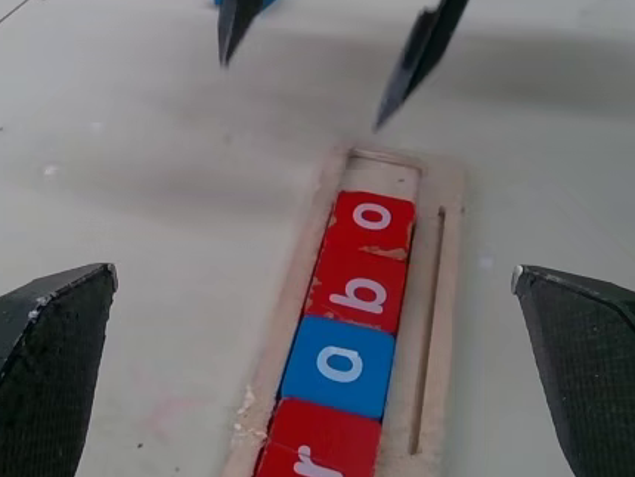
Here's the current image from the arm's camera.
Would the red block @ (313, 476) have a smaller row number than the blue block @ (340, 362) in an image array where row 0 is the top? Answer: no
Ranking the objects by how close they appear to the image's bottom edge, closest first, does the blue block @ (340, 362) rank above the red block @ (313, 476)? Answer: no
